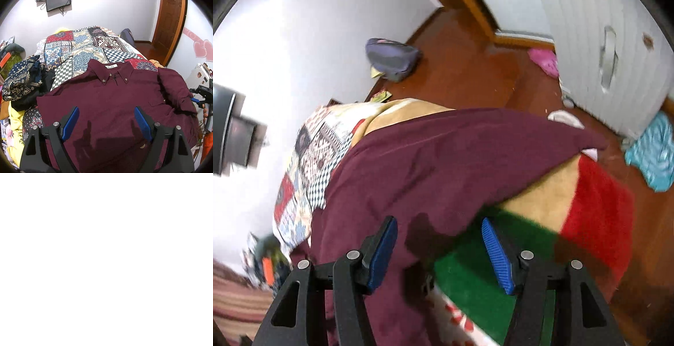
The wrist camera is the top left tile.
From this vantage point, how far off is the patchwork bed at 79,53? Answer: 38.0 centimeters.
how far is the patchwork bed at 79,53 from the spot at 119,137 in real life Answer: 39.8 centimeters.
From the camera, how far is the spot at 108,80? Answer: 28.4 centimeters.
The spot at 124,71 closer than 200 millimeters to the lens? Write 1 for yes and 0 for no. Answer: 0
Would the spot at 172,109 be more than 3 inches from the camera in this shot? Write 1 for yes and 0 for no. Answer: 1
